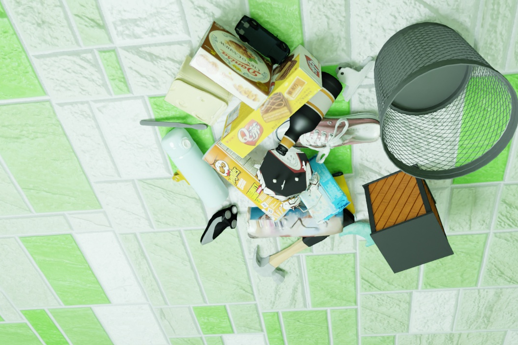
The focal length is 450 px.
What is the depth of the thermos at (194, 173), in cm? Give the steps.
Edge pixels: (168, 131), (222, 205)
Physical size across the line of sight ≈ 20.9 cm
Size in pixels = sqrt((222 - 168)^2 + (205 - 131)^2) = 92 px
Distance = focal length * physical size / size in pixels = 450 * 20.9 / 92 = 102.2 cm
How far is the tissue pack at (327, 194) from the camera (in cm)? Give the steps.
Edge pixels: (308, 159), (343, 209)
Physical size across the line of sight ≈ 13.7 cm
Size in pixels = sqrt((343 - 308)^2 + (209 - 159)^2) = 61 px
Distance = focal length * physical size / size in pixels = 450 * 13.7 / 61 = 101.1 cm
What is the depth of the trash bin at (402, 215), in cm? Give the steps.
Edge pixels: (387, 175), (419, 265)
Physical size across the line of sight ≈ 22.1 cm
Size in pixels = sqrt((419 - 387)^2 + (265 - 175)^2) = 96 px
Distance = focal length * physical size / size in pixels = 450 * 22.1 / 96 = 103.6 cm
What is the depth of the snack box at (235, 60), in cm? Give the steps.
Edge pixels: (200, 43), (269, 91)
Physical size across the line of sight ≈ 15.5 cm
Size in pixels = sqrt((269 - 200)^2 + (91 - 43)^2) = 84 px
Distance = focal length * physical size / size in pixels = 450 * 15.5 / 84 = 83.0 cm
